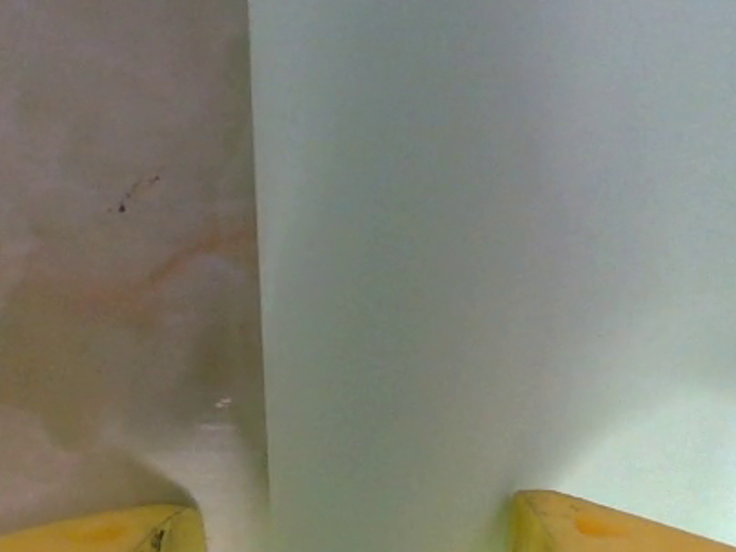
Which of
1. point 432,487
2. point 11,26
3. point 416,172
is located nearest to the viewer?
point 11,26

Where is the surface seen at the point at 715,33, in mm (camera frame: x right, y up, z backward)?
(42, 29, -86)

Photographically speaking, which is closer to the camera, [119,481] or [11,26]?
[11,26]

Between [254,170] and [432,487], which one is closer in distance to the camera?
[254,170]

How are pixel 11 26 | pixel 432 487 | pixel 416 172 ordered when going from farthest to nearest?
pixel 432 487, pixel 416 172, pixel 11 26

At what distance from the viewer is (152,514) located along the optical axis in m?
0.08

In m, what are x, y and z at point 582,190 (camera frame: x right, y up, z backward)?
(0.026, 0.011, -0.089)

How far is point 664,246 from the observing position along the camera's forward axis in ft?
0.32

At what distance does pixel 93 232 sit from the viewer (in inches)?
2.77

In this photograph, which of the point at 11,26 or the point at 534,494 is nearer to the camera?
the point at 11,26

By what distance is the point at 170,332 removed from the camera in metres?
0.08

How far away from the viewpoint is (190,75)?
0.07 meters

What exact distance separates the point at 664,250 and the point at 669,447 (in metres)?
0.04

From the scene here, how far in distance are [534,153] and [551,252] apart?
14 mm

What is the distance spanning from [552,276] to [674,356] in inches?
1.14

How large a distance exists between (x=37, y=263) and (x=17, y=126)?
0.045ft

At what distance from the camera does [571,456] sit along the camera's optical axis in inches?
4.33

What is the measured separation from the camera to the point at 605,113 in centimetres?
8.6

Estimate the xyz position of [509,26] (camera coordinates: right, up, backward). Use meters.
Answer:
(0.015, 0.027, -0.077)

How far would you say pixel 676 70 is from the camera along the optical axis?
3.41 inches

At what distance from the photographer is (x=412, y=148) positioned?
79 millimetres

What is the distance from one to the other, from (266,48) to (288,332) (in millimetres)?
32
